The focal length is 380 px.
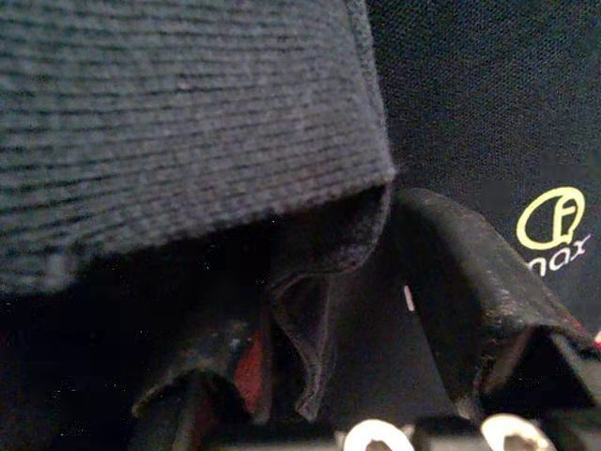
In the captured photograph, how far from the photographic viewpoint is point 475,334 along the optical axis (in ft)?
0.189

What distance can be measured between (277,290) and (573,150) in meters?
0.097

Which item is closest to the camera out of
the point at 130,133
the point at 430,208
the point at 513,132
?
the point at 130,133

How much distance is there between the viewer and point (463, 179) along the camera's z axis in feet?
0.337

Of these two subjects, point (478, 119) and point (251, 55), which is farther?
point (478, 119)

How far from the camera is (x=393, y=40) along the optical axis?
84mm

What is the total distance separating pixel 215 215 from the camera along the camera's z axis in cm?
5.2

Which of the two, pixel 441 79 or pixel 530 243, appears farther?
pixel 530 243

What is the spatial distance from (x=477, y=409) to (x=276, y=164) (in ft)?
0.170

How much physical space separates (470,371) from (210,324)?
0.042 m

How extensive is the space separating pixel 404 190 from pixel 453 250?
2.7cm

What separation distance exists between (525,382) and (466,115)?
0.207 ft

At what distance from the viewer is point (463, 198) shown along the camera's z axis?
105mm

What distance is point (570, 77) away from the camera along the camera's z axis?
0.327 ft

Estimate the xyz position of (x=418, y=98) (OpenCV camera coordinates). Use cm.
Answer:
(2.8, -2.9, 9.0)

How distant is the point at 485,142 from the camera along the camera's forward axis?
3.88 inches

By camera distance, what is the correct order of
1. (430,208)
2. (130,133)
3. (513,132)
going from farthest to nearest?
(513,132) > (430,208) > (130,133)

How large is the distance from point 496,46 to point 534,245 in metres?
0.064

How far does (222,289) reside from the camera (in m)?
0.066

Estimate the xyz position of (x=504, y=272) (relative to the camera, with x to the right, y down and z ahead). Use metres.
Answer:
(0.032, 0.008, 0.060)

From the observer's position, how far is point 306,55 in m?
0.056

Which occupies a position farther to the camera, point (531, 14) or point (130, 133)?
point (531, 14)

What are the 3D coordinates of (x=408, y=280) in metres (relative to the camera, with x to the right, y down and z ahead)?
(0.024, 0.013, 0.082)
